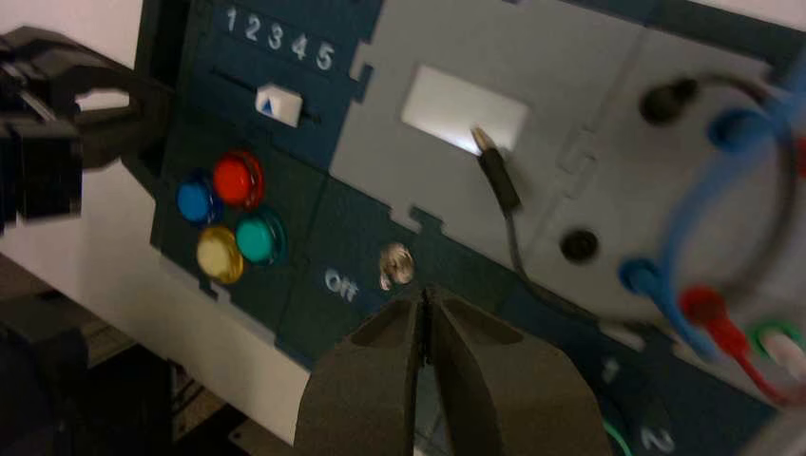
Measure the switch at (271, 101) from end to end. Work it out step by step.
Physical size ~ 2.1 cm
Edge pixels: (256, 96), (299, 111)
Apparent size = sqrt((299 - 256)**2 + (111 - 96)**2) = 46 px
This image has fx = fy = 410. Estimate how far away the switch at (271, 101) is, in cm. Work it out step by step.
Depth = focal length * physical size / apparent size = 410 * 2.1 / 46 = 18.7 cm
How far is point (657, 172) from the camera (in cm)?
14.0
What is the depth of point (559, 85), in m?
0.149
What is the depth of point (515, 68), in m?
0.154
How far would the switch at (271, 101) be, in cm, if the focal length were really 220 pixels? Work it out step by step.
Depth = focal length * physical size / apparent size = 220 * 2.1 / 46 = 10.0 cm
